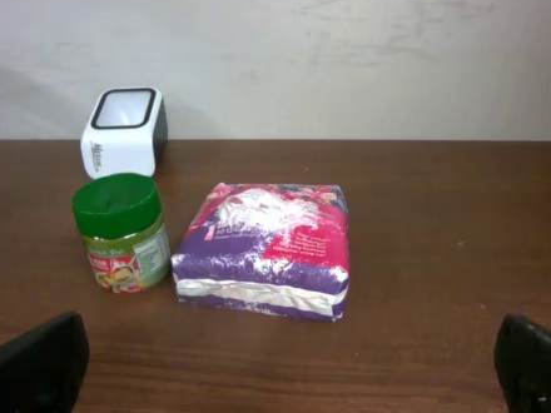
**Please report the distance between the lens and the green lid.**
The z-distance from the camera to the green lid is 313 mm.

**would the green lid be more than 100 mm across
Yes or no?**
no

